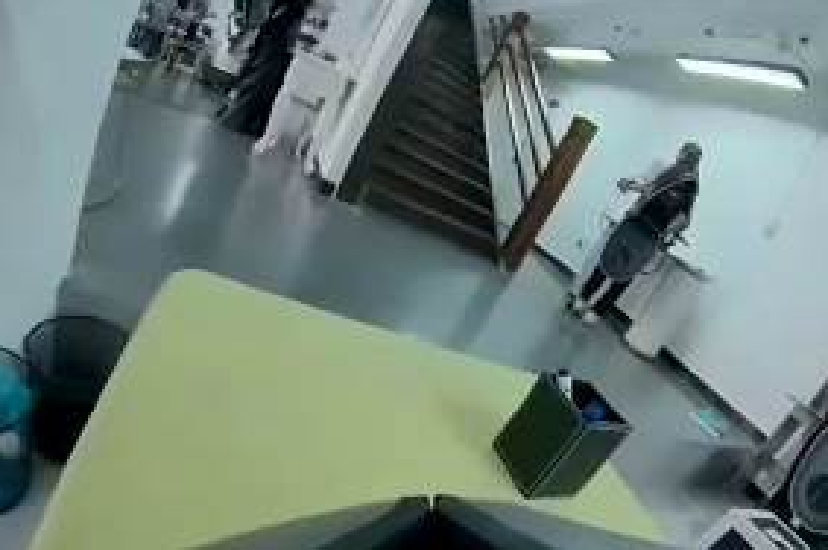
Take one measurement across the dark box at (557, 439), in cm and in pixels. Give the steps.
Real span ≈ 11.3 cm
Edge pixels: (519, 407), (595, 472)
Span in the image = √((595 - 519)² + (472 - 407)²) = 100 px
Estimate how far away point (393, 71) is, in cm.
248.1
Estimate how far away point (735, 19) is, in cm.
248.2
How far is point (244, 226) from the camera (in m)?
1.75
